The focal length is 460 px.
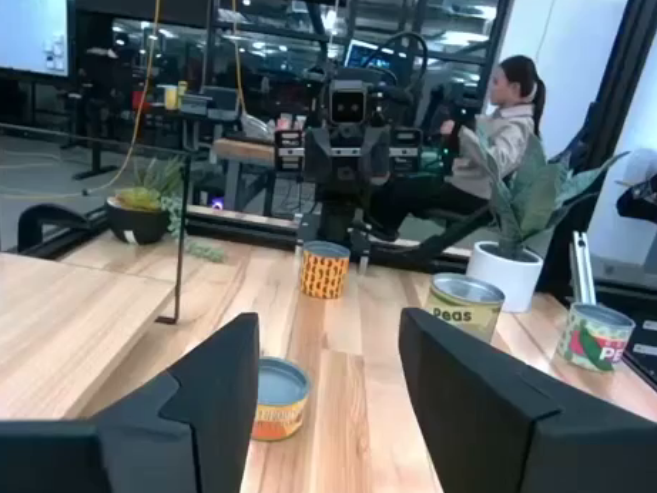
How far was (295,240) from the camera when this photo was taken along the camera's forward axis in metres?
0.782

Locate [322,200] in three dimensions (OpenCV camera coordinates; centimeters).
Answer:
(-1.1, -7.2, 72.5)

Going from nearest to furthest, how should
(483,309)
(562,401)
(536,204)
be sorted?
(562,401) < (483,309) < (536,204)

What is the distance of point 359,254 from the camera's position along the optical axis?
0.753 m

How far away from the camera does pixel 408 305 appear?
0.639m

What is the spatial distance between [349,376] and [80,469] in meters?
0.431

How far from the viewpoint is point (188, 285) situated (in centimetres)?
57.7

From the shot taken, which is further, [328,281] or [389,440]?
[328,281]

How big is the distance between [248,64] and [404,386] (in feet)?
11.778

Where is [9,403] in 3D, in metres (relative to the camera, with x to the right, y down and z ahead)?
(-0.195, 0.097, 0.262)

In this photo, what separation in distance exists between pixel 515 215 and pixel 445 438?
643mm

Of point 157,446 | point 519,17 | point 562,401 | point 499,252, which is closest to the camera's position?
point 157,446

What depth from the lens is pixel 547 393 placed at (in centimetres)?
6.8

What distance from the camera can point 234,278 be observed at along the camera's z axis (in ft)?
2.059

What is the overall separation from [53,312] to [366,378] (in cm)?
29.1

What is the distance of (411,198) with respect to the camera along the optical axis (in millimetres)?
2580

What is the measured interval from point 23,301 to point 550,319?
2.147 ft

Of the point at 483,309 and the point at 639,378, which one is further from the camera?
the point at 639,378

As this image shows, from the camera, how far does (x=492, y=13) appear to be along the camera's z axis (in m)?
3.538

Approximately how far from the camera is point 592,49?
3.296 meters

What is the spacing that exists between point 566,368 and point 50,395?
0.524 metres

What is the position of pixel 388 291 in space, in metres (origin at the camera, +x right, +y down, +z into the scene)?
(0.085, 0.065, 0.679)

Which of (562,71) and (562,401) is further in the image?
(562,71)
